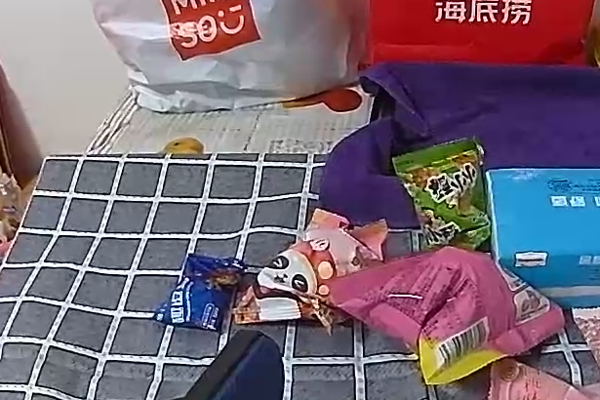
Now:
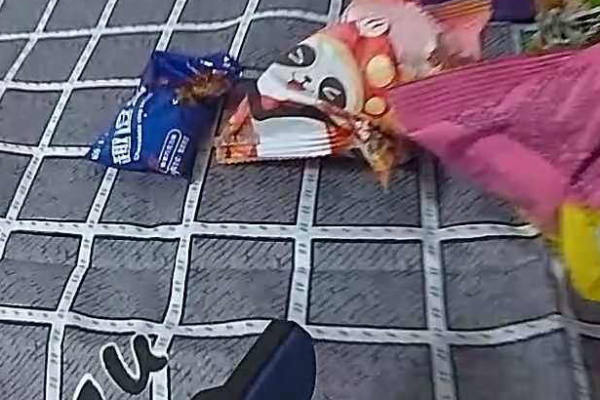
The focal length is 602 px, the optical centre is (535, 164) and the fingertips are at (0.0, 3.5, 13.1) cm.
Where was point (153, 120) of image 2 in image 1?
[195, 298]
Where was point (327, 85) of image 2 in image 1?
[296, 279]
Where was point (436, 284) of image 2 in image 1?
[361, 386]
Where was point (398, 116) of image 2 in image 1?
[334, 296]
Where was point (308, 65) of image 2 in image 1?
[285, 268]
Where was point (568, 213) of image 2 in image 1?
[421, 343]
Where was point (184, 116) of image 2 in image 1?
[214, 296]
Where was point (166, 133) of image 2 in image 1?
[204, 305]
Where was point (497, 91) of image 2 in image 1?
[382, 280]
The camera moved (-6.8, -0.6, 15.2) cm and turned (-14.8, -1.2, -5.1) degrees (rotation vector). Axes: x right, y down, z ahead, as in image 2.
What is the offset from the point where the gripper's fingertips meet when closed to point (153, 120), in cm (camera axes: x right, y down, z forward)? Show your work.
In image 1: (195, 298)
Lens distortion: too large to triangulate
Depth by eye ~ 18.7 cm
Right of the camera ~ -13.9 cm
Down from the camera ~ -1.6 cm
Offset = (right, down, depth) - fingertips = (-13.9, -1.6, 18.7) - (0.0, 3.5, 13.1) = (-13.9, -5.1, 5.6) cm
Between the fingers? no
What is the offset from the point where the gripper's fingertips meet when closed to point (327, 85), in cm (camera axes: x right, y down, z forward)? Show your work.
In image 1: (296, 279)
Lens distortion: too large to triangulate
Depth by eye ~ 19.0 cm
Right of the camera ~ -6.9 cm
Down from the camera ~ -2.6 cm
Offset = (right, down, depth) - fingertips = (-6.9, -2.6, 19.0) - (0.0, 3.5, 13.1) = (-6.9, -6.1, 5.9) cm
Between the fingers? no
